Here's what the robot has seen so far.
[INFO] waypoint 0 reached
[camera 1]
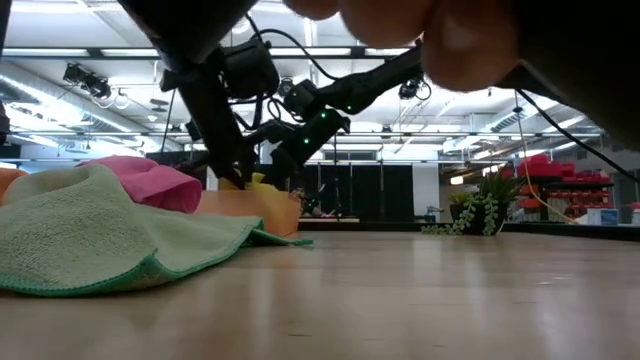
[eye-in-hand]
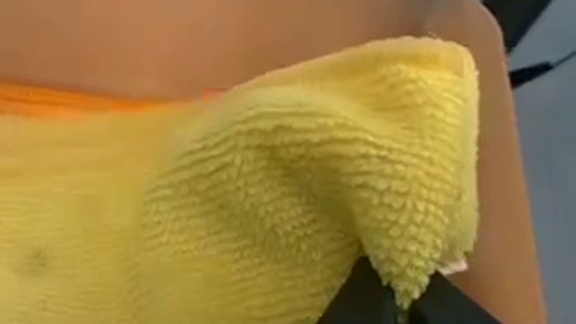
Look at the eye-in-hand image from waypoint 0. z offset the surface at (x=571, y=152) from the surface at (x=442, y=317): 1.30 metres.
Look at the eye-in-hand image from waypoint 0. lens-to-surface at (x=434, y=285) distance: 0.09 metres.
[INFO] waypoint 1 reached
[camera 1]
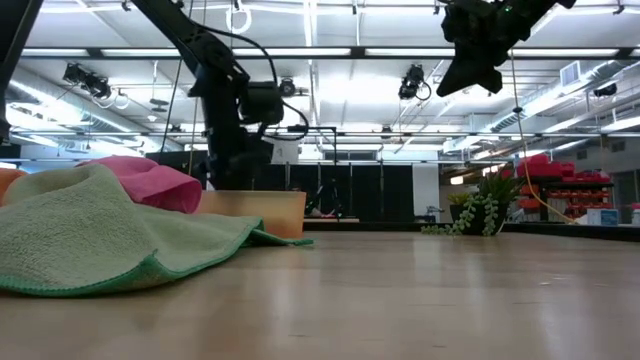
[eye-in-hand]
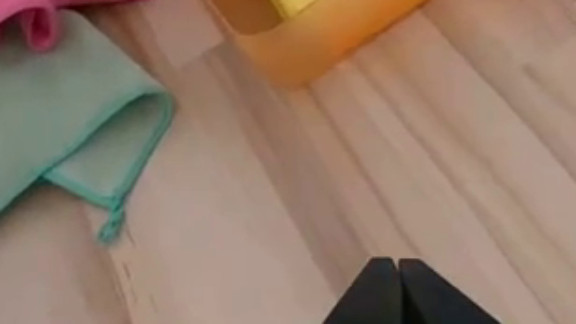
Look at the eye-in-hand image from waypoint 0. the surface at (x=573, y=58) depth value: 1.53 metres.
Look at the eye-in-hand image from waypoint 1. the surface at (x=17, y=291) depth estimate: 0.39 metres.
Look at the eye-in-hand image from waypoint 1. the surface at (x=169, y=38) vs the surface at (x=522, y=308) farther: The surface at (x=169, y=38).
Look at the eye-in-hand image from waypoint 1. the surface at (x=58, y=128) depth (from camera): 0.41 metres.
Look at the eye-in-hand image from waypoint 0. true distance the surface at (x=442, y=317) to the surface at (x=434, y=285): 0.01 metres.
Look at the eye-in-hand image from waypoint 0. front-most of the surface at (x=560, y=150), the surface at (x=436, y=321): The surface at (x=436, y=321).
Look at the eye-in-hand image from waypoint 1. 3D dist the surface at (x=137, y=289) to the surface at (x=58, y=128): 0.12 metres.
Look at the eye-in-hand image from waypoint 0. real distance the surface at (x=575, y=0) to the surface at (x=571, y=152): 0.51 metres.
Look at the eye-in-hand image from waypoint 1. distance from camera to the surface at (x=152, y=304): 0.36 metres.
